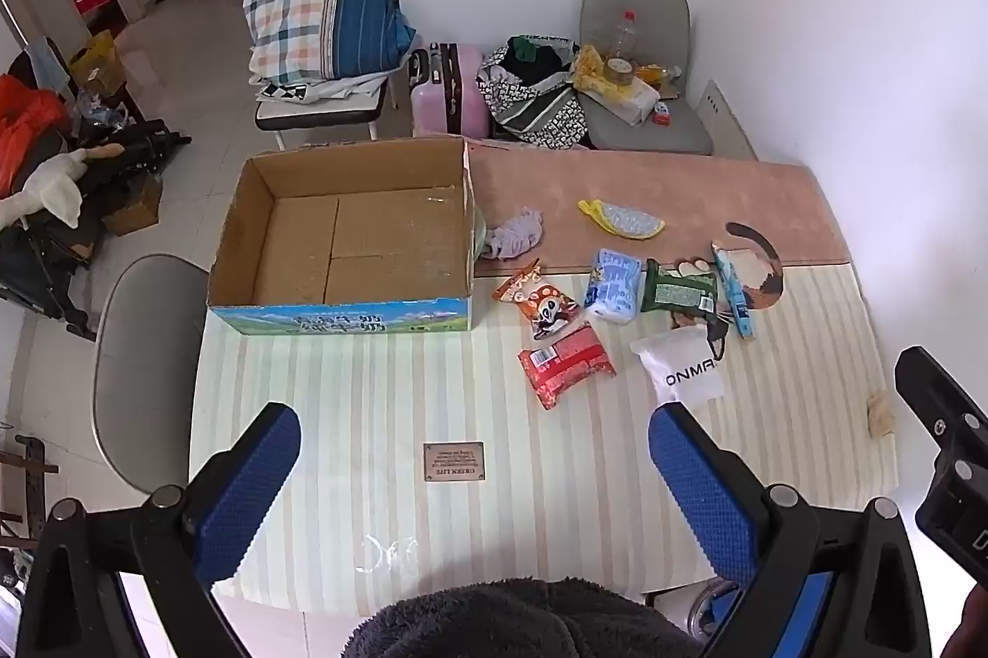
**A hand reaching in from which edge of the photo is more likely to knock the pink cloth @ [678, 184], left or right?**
Right

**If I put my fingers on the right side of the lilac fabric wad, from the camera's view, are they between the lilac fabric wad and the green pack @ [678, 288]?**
Yes

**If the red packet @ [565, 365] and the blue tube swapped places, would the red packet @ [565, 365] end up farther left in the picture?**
No

